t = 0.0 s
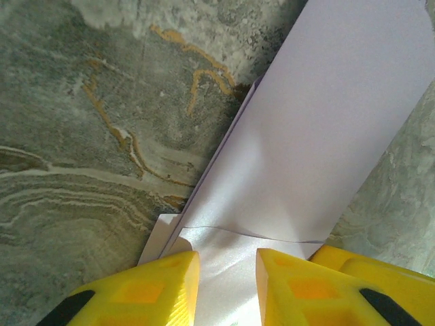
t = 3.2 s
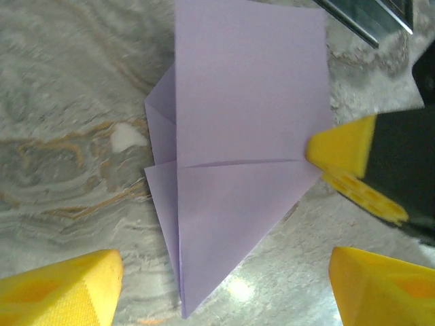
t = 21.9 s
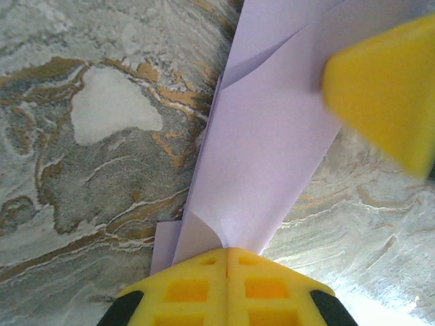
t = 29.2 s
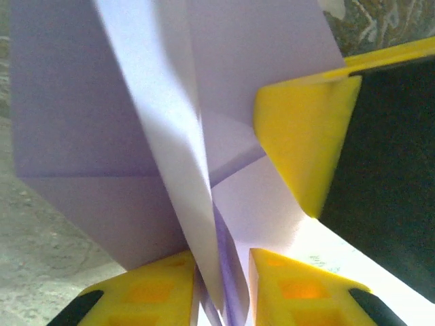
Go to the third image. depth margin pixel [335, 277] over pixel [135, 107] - 59 millimeters
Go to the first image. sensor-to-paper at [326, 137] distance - 102 millimeters
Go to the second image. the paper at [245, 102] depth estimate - 148 millimeters
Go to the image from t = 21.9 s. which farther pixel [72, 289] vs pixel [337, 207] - Pixel [337, 207]
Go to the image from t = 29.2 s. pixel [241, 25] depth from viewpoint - 85 millimeters
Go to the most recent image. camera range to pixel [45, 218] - 83 millimeters
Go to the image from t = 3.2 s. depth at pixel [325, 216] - 255 millimeters
